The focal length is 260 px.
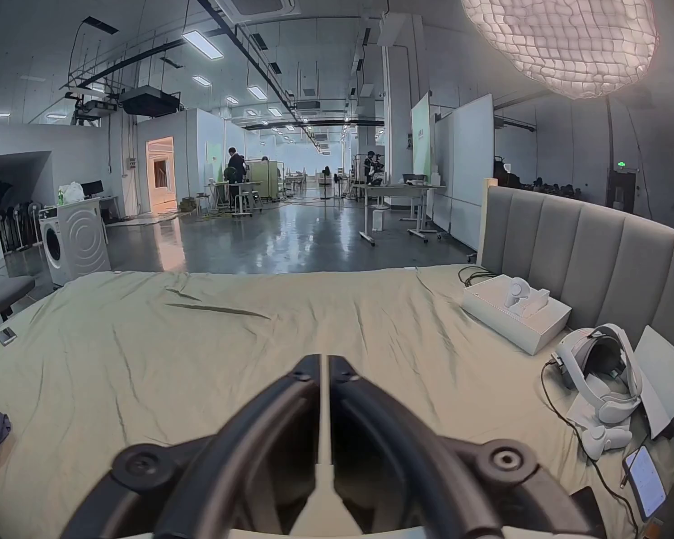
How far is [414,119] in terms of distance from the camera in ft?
12.69

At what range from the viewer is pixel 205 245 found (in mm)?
3338

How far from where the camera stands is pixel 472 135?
247.7 centimetres

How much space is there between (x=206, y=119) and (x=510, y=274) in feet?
25.70

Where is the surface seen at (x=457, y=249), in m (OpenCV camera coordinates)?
(1.515, -0.235, 3.018)

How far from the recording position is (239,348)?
1.858ft

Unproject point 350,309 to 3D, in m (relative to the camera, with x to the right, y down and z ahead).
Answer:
(0.041, 0.117, 0.755)

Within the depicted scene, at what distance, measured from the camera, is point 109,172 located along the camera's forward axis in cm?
491.1

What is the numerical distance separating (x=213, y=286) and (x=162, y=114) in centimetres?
773.1

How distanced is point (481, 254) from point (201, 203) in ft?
21.61

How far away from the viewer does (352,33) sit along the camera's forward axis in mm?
4577

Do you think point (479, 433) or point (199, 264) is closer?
point (479, 433)

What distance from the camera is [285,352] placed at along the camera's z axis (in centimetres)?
56.7

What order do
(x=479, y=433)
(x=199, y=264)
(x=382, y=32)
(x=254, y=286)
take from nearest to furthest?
(x=479, y=433) → (x=254, y=286) → (x=199, y=264) → (x=382, y=32)

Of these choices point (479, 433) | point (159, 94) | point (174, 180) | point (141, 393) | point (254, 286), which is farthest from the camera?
point (174, 180)

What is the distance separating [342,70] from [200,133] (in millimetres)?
4491

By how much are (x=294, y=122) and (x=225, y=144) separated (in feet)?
7.08

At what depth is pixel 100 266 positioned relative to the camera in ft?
6.44

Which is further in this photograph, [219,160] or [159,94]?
[219,160]

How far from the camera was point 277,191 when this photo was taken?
6.31 m

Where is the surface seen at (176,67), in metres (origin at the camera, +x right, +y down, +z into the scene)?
(-4.174, -5.276, 4.432)

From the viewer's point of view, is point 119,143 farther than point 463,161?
Yes

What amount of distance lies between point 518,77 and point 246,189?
26.874 feet
